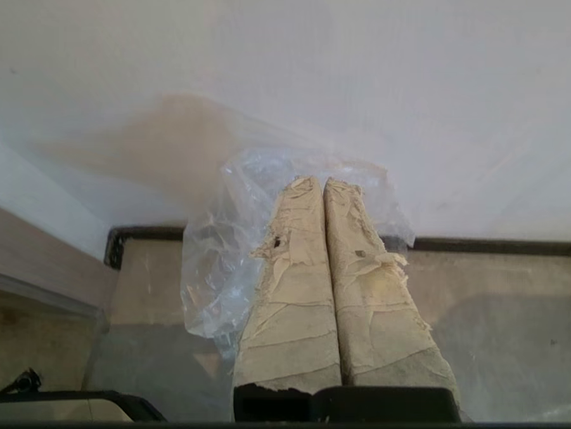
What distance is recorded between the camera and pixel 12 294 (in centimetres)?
54.2

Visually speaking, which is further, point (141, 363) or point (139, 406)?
point (141, 363)

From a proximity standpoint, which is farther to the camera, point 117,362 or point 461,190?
point 117,362

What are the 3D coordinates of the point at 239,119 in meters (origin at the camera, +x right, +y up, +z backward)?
(-0.047, 0.096, -0.419)

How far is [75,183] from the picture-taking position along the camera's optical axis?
0.589m

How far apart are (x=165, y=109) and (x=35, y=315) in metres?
0.528

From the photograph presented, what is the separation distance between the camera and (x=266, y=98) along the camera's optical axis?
0.384 m

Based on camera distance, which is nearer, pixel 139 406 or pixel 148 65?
pixel 148 65

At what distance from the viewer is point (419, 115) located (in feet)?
1.279

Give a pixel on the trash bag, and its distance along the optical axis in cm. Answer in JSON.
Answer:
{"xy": [233, 252], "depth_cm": 45.0}

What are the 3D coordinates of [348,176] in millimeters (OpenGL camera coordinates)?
(75, 46, -496)

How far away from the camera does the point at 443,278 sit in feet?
2.256

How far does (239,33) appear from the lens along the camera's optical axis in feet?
1.038

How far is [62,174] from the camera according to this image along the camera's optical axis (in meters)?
0.565

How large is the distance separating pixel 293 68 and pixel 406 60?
92 mm

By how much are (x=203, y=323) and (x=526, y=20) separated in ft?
1.327

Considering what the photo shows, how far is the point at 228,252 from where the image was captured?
17.84 inches

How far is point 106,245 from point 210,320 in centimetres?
37.0
